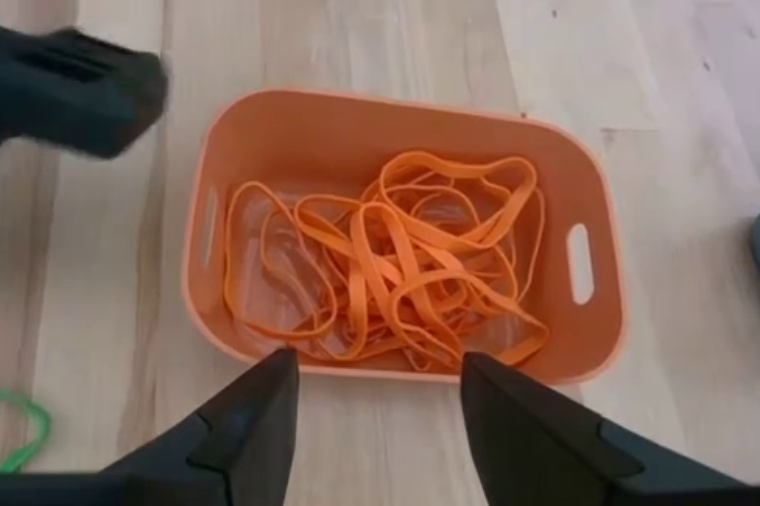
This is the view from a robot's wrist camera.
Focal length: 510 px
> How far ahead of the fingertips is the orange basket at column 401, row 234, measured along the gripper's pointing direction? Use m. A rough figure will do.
0.10 m ahead.
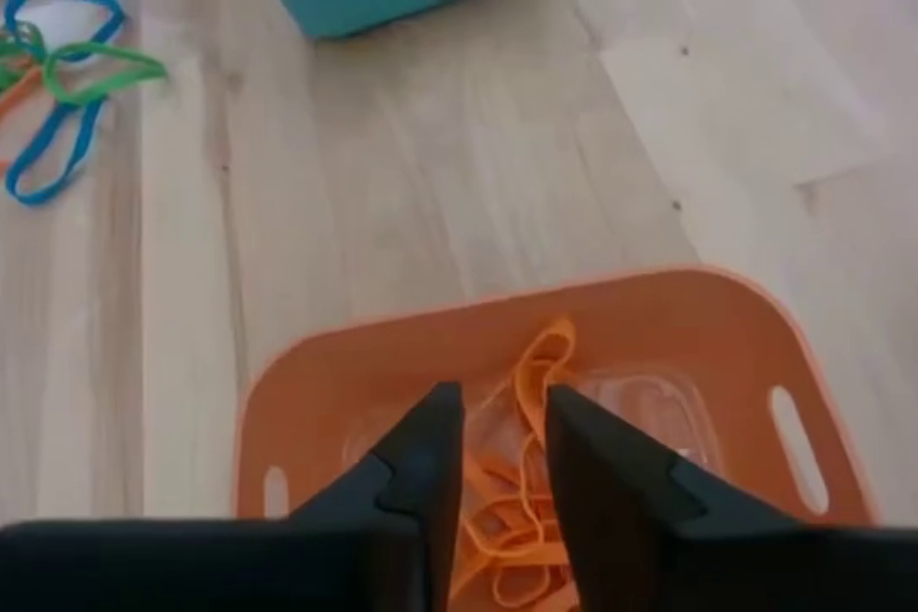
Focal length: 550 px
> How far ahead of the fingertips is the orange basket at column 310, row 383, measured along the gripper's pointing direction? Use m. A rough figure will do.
0.06 m ahead.
